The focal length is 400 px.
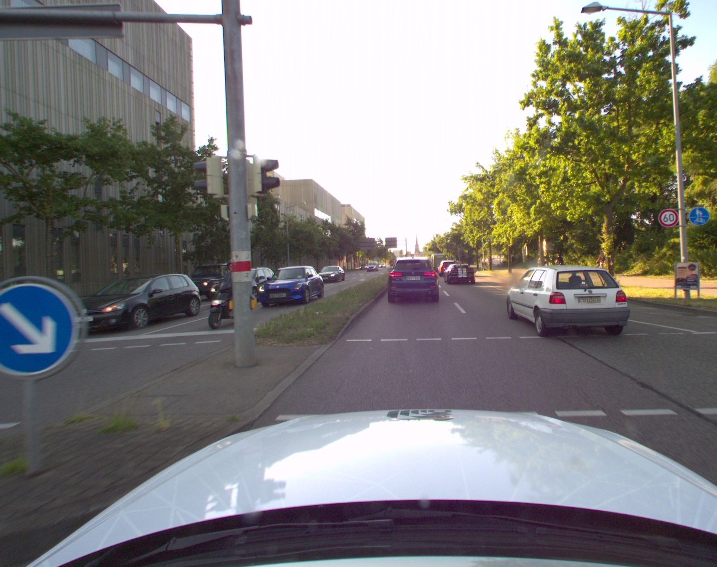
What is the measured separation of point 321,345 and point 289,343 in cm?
66

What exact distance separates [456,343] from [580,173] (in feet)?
45.9

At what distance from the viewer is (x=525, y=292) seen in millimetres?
8447

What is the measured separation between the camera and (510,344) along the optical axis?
23.0ft

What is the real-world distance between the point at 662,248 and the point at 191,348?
26646 millimetres

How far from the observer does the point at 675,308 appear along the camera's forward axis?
33.7ft

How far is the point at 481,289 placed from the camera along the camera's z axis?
20.5 meters

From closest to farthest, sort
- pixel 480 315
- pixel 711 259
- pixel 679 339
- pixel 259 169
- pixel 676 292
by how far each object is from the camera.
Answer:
pixel 259 169 < pixel 679 339 < pixel 480 315 < pixel 676 292 < pixel 711 259

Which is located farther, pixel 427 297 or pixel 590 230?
pixel 590 230

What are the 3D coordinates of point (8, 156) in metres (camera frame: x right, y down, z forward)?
(-14.84, -5.44, 19.06)

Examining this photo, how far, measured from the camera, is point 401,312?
40.4ft

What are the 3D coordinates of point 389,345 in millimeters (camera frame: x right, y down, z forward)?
(619, 1125, 7401)

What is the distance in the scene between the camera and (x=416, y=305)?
46.1 ft

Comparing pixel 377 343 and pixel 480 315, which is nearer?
pixel 377 343

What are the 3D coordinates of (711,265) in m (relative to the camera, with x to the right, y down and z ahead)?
(17.59, -0.83, 17.45)

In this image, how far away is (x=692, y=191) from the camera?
22766 mm

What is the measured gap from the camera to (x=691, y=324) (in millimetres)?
7874

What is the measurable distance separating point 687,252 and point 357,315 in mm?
19300

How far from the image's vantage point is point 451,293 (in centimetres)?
1850

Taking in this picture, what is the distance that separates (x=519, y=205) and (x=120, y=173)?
22.1m

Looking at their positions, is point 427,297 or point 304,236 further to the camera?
point 304,236

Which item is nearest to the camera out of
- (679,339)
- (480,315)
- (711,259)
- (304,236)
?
(679,339)

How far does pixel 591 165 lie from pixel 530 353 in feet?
41.0
